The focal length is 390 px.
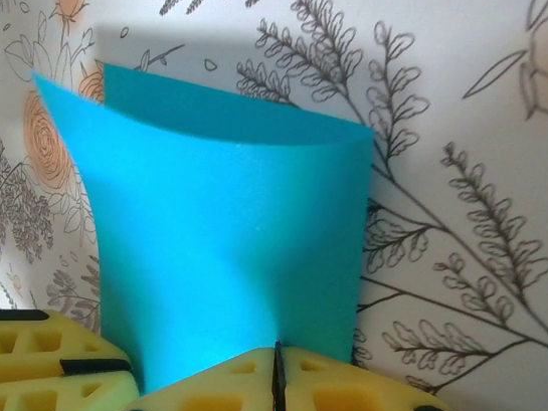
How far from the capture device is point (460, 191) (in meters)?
0.064

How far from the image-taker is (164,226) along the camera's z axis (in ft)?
0.359

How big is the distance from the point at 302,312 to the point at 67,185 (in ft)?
0.355

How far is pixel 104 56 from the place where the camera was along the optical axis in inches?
4.68

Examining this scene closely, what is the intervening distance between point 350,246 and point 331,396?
0.091ft

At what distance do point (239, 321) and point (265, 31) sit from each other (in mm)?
68

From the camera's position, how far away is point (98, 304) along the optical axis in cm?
14.8

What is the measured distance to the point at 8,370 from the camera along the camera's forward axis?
11.9 centimetres

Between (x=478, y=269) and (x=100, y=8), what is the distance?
12.1cm

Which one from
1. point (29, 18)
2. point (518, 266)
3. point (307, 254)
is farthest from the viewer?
point (29, 18)

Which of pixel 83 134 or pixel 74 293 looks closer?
pixel 83 134

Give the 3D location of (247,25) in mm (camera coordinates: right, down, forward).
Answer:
(-6, -38, 84)

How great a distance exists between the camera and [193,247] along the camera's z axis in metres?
0.104

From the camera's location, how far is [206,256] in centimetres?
10.1

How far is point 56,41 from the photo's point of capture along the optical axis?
135mm

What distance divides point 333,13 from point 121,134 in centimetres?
6.8

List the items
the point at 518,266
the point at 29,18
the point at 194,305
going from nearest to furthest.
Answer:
1. the point at 518,266
2. the point at 194,305
3. the point at 29,18

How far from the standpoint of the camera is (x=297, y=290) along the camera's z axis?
3.35 inches

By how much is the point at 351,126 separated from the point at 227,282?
0.050 meters

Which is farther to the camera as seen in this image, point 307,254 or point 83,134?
point 83,134

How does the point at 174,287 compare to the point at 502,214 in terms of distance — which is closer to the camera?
the point at 502,214

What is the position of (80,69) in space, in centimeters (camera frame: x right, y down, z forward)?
(-6.3, -4.4, 12.8)

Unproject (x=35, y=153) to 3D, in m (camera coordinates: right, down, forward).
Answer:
(-0.097, -0.021, 0.160)
